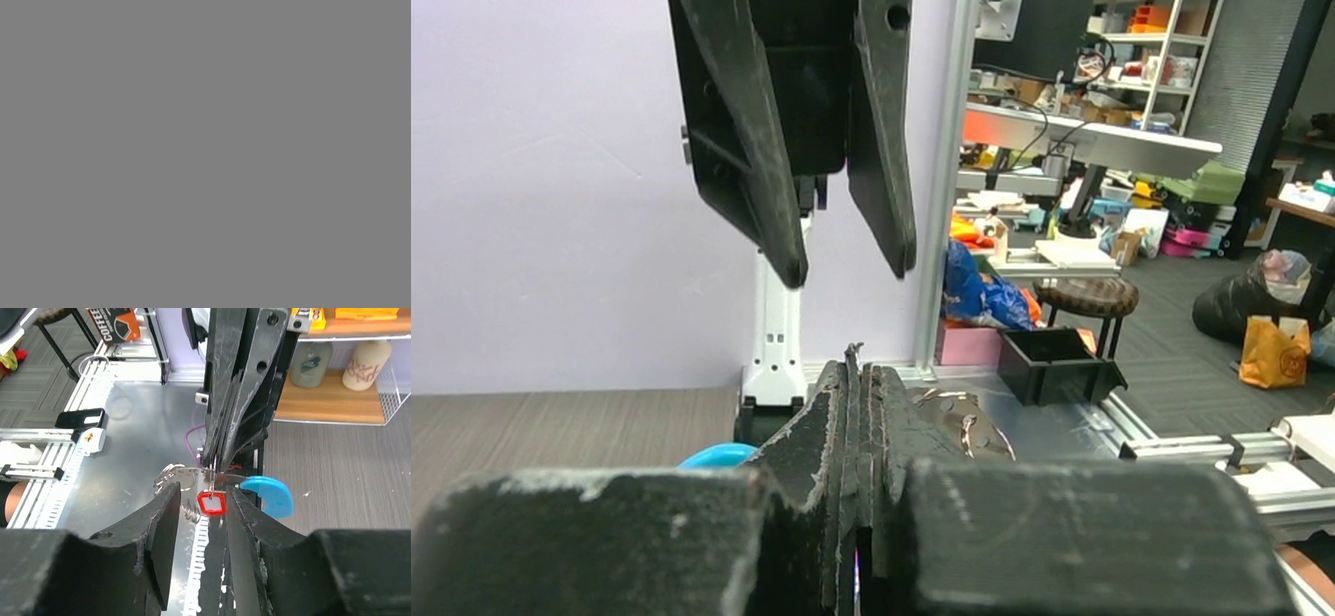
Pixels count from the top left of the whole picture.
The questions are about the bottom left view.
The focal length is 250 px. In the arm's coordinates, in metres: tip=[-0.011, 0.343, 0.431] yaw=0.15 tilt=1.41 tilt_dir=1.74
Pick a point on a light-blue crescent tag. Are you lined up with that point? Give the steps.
Light-blue crescent tag: pixel (268, 495)
Where the gripper would land if lowered vertically: (226, 574)
Gap right in the picture ≈ 0.049 m
Gap up in the picture ≈ 0.024 m
Picture right, in the arm's axes = (cos(yaw), sin(yaw)) = (cos(0.15), sin(0.15)) = (0.989, 0.149)
Picture up, in the arm's axes = (-sin(yaw), cos(yaw)) = (-0.149, 0.989)
Move = gap right · picture right + gap up · picture up = 0.049 · (0.989, 0.149) + 0.024 · (-0.149, 0.989) = (0.045, 0.031) m
Goal = tip + move = (-0.011, 0.343) + (0.045, 0.031) = (0.034, 0.374) m
Length of the move = √(0.045² + 0.031²) = 0.055 m
Lined up (within 0.02 m)? 0.055 ≥ 0.02, so no
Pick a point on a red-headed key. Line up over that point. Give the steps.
Red-headed key: pixel (212, 502)
Where the gripper would land if lowered vertically: (226, 574)
Gap right in the picture ≈ 0.002 m
Gap up in the picture ≈ 0.013 m
Picture right, in the arm's axes = (cos(yaw), sin(yaw)) = (cos(0.15), sin(0.15)) = (0.989, 0.149)
Picture up, in the arm's axes = (-sin(yaw), cos(yaw)) = (-0.149, 0.989)
Move = gap right · picture right + gap up · picture up = 0.002 · (0.989, 0.149) + 0.013 · (-0.149, 0.989) = (0.000, 0.013) m
Goal = tip + move = (-0.011, 0.343) + (0.000, 0.013) = (-0.011, 0.356) m
Length of the move = √(0.000² + 0.013²) = 0.013 m
Lined up to begin with (within 0.02 m)? 0.013 < 0.02, so yes
